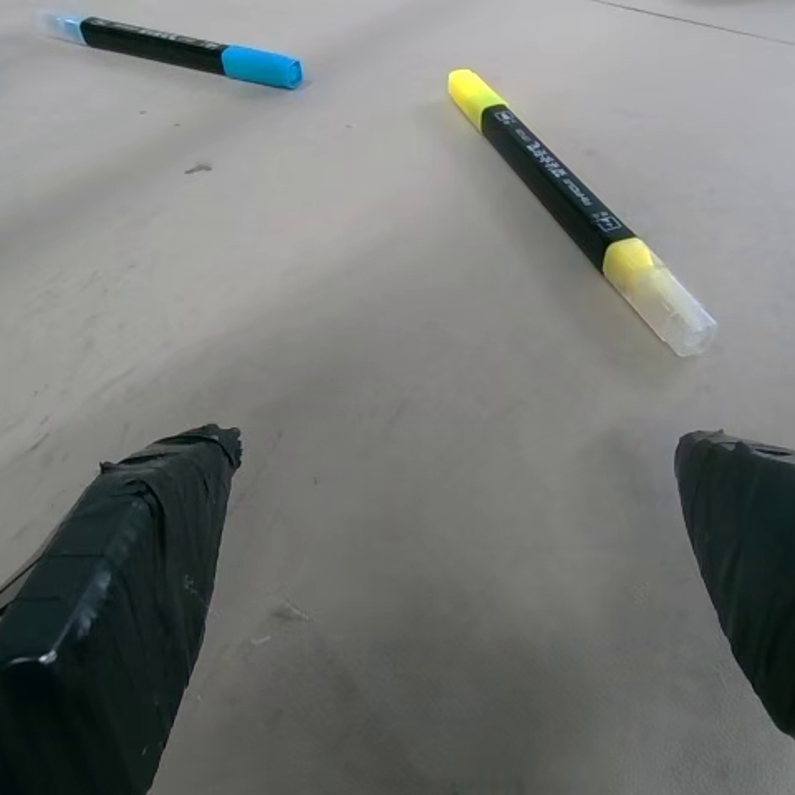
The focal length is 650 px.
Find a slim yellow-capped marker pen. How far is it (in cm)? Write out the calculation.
Position in the image: (625, 260)
Opposite edges: (562, 225), (594, 196)
Apparent size = sqrt((594 - 562)^2 + (225 - 196)^2) = 43 px
Actual size ≈ 1.1 cm
Distance from the camera = focal length * actual size / apparent size = 650 * 1.1 / 43 = 16.6 cm
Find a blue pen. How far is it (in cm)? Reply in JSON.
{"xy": [250, 65], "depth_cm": 23.6}
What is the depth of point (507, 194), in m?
0.18
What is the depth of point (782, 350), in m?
0.14
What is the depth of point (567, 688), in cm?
9.8
